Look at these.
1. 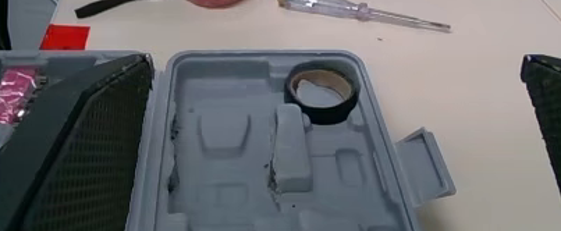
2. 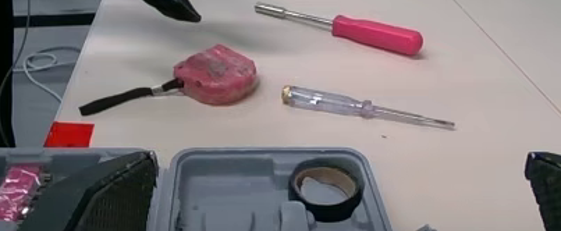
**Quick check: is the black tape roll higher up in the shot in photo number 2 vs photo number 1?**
no

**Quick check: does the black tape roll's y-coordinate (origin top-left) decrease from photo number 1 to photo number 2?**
no

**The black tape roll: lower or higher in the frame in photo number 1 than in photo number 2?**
higher

